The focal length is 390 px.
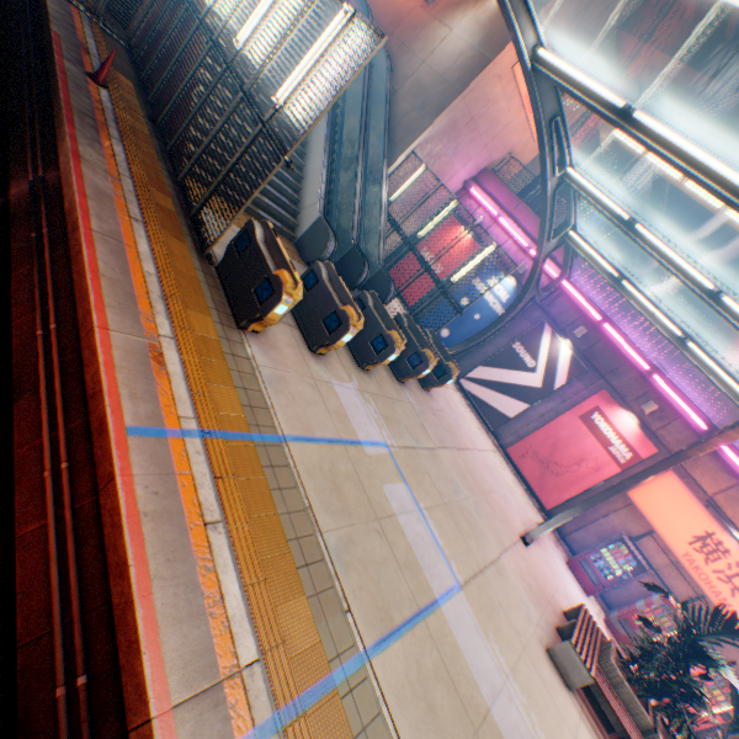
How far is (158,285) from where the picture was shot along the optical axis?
6145 millimetres

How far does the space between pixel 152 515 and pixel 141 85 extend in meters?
12.9

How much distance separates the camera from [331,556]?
535 cm

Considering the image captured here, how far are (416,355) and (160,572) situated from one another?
927cm

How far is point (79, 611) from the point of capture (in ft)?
11.4

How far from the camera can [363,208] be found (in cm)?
1658

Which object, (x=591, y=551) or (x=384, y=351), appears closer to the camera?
(x=384, y=351)

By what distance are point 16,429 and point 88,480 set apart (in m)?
1.31

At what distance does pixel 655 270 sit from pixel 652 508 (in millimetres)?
26936

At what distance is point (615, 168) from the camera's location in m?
24.7

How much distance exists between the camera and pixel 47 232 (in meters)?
5.94

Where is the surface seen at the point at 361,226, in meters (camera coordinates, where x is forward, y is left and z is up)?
(16.43, 0.35, 6.00)

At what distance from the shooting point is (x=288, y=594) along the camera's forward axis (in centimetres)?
449

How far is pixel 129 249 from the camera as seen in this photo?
618 cm

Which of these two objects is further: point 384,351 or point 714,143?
point 714,143

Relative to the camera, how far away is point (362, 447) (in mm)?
7865

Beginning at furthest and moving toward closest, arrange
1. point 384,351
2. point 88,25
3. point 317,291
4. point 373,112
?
point 373,112 → point 88,25 → point 384,351 → point 317,291

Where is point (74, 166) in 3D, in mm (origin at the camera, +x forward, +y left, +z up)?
(6402, 4885, 3354)

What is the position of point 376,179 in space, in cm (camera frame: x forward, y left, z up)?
(1655, -27, 802)

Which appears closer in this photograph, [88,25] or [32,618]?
[32,618]

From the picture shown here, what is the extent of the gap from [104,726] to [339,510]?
11.3 ft

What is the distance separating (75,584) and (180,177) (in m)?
8.31

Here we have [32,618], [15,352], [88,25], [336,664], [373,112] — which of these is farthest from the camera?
[373,112]
